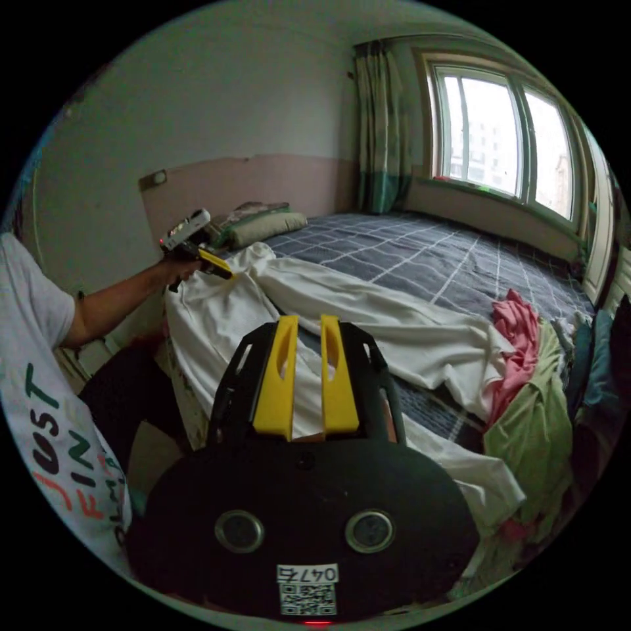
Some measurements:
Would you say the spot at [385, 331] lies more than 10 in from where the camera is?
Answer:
yes
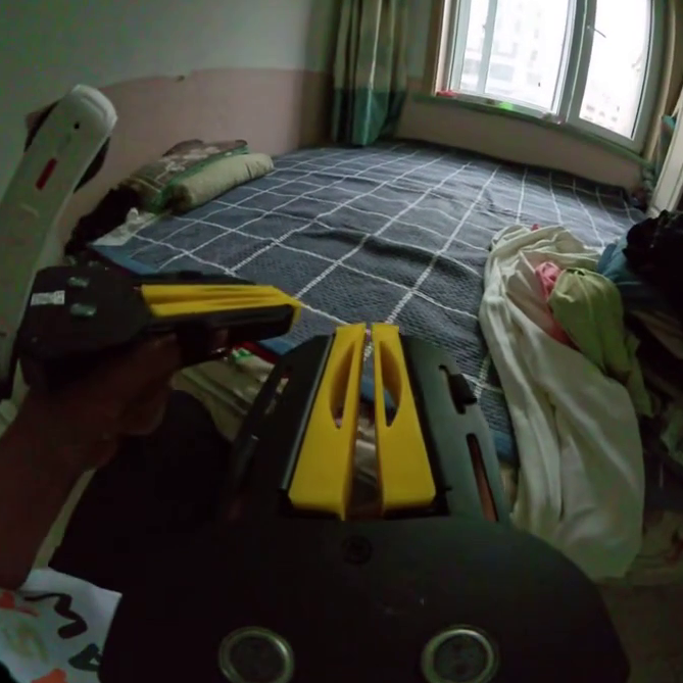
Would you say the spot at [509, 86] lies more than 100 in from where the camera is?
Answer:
no
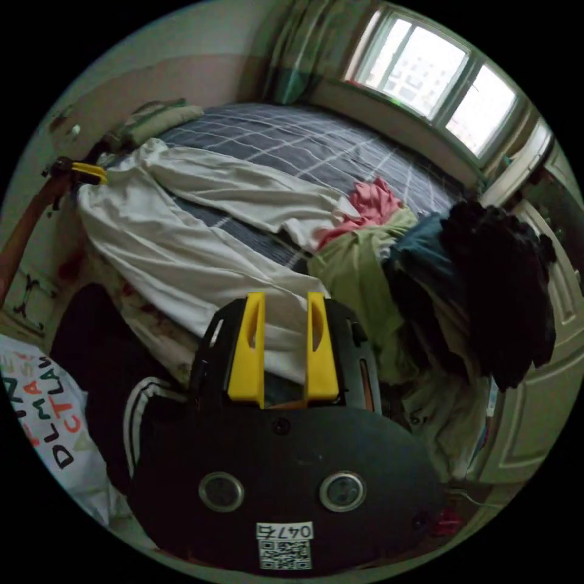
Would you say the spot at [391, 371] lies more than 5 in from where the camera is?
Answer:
yes
